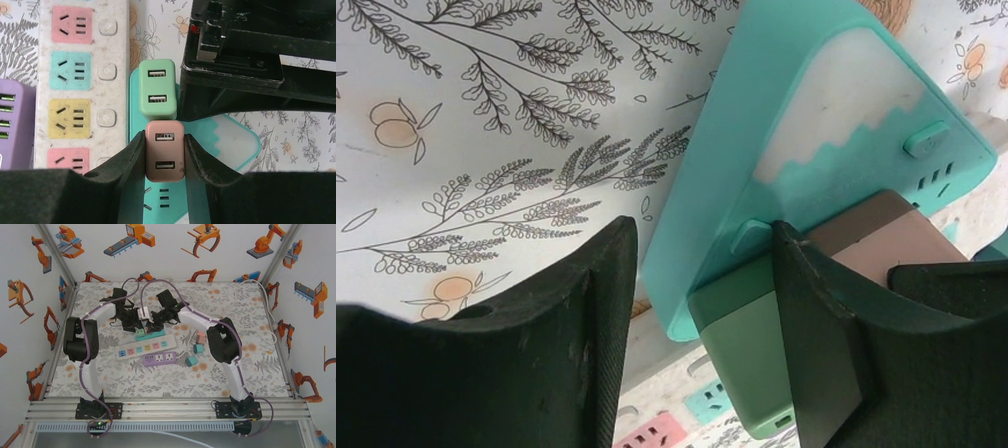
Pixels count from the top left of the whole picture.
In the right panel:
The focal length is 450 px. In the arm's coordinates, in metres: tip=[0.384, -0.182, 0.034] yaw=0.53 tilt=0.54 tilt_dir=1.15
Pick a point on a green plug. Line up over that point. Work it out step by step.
Green plug: pixel (755, 355)
Where the gripper would land: (702, 228)
Error right in the image ≈ 0.000 m
Error up in the image ≈ -0.021 m
Image right, in the arm's axes = (cos(yaw), sin(yaw)) = (cos(0.53), sin(0.53)) = (0.863, 0.506)
Image up, in the arm's axes = (-sin(yaw), cos(yaw)) = (-0.506, 0.863)
Move = error right × image right + error up × image up = 0.000 × (0.863, 0.506) + (-0.021) × (-0.506, 0.863) = (0.011, -0.018) m
Goal = tip + move = (0.384, -0.182) + (0.011, -0.018) = (0.395, -0.200) m
Distance to move = √(0.011² + (-0.018)²) = 0.021 m
Lined up already (within 0.02 m)? 0.021 ≥ 0.02, so no
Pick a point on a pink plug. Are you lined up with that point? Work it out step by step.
Pink plug: pixel (887, 239)
Where the gripper would land: (702, 228)
Error right in the image ≈ 0.053 m
Error up in the image ≈ -0.002 m
Image right, in the arm's axes = (cos(yaw), sin(yaw)) = (cos(0.53), sin(0.53)) = (0.863, 0.506)
Image up, in the arm's axes = (-sin(yaw), cos(yaw)) = (-0.506, 0.863)
Move = error right × image right + error up × image up = 0.053 × (0.863, 0.506) + (-0.002) × (-0.506, 0.863) = (0.047, 0.025) m
Goal = tip + move = (0.384, -0.182) + (0.047, 0.025) = (0.431, -0.157) m
Distance to move = √(0.047² + 0.025²) = 0.053 m
Lined up (within 0.02 m)? 0.053 ≥ 0.02, so no
